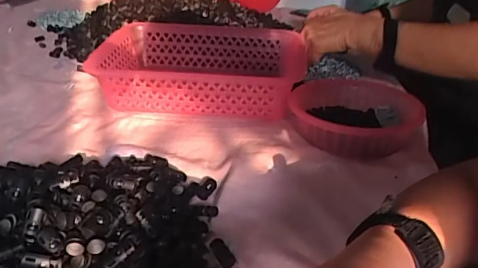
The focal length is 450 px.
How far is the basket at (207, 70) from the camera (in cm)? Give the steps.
Edge pixels: (83, 63), (305, 76)
Actual size ≈ 35.8 cm
Size in the image = √((305 - 83)² + (76 - 63)²) = 222 px
Distance = focal length · actual size / size in the image = 450 · 35.8 / 222 = 72.6 cm
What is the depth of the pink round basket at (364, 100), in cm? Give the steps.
Edge pixels: (289, 118), (425, 118)
Actual size ≈ 18.8 cm
Size in the image = 425 - 289 = 136 px
Distance = focal length · actual size / size in the image = 450 · 18.8 / 136 = 62.2 cm
